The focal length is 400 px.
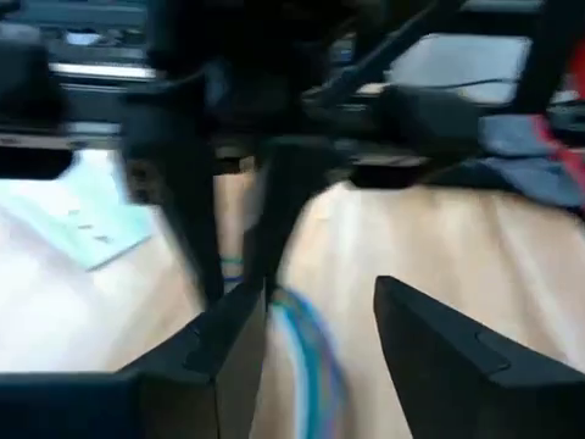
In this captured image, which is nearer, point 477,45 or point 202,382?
point 202,382

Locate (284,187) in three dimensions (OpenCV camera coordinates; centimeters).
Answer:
(-0.3, -1.1, 14.1)

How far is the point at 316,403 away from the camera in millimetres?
194

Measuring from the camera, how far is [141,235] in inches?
11.63

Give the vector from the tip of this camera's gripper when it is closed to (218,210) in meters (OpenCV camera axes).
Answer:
(-0.034, -0.023, 0.030)

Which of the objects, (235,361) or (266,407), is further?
(266,407)

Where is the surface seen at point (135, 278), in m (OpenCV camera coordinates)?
(-0.105, 0.040, 0.262)

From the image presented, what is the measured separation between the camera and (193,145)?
5.14 inches

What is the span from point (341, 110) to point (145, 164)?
0.074 meters

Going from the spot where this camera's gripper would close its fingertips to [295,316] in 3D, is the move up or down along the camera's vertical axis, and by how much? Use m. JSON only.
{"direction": "down", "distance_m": 0.038}

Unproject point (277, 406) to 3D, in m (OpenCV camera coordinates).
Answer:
(-0.008, 0.092, 0.192)

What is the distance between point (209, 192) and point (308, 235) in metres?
0.177

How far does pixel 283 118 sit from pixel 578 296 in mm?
240

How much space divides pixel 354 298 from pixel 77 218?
22.4 cm

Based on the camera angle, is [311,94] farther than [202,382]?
Yes

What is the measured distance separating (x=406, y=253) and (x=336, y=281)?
6.3cm

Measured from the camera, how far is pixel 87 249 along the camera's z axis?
282mm

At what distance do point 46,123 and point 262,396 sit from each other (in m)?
0.154

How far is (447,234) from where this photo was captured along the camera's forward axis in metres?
0.312

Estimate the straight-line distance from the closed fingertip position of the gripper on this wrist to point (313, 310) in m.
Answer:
0.139

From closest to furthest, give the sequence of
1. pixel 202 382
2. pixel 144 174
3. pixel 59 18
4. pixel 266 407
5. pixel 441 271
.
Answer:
pixel 202 382
pixel 144 174
pixel 266 407
pixel 441 271
pixel 59 18

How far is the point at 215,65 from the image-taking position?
13.1 centimetres

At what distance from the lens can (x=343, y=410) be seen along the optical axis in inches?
7.52

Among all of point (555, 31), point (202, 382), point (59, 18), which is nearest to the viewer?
point (202, 382)

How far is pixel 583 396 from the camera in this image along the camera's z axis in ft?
0.136

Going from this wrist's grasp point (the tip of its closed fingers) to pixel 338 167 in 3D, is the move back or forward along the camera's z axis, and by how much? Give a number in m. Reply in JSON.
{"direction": "forward", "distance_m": 0.041}

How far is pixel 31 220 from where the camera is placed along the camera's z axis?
30.7 cm
